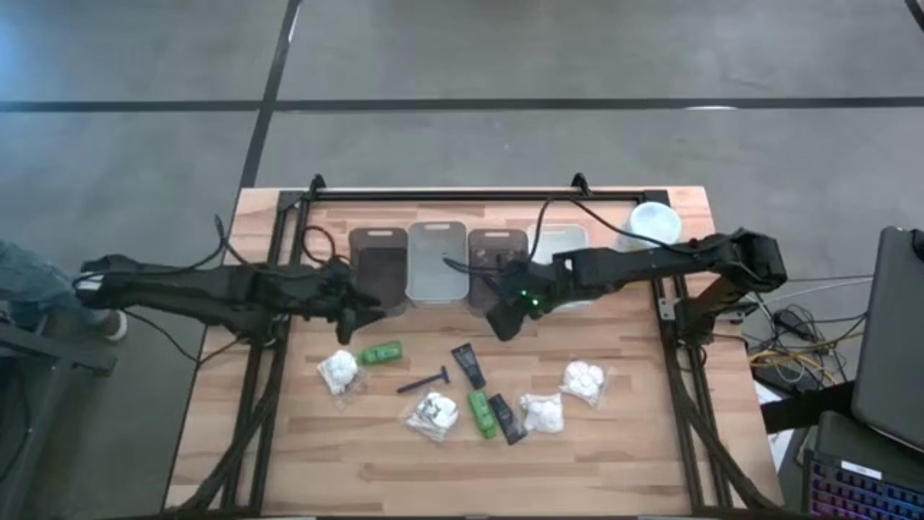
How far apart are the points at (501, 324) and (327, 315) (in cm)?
31.1
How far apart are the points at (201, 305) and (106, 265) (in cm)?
16.3
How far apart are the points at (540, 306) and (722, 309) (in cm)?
33.0
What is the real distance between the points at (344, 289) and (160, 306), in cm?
32.4
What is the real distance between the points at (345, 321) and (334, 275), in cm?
8.6
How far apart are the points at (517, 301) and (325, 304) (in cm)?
34.7
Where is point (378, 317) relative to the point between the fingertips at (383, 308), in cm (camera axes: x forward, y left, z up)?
-2.9, 0.3, -1.3
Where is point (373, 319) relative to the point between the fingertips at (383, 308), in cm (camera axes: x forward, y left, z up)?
-3.4, 1.3, -1.8
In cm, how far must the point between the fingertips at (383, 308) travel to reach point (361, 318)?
5.9
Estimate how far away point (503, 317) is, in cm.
81.4
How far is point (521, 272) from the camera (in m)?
0.730
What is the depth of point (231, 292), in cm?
74.1
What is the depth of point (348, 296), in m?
0.881
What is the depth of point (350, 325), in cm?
76.8
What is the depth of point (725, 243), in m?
0.654
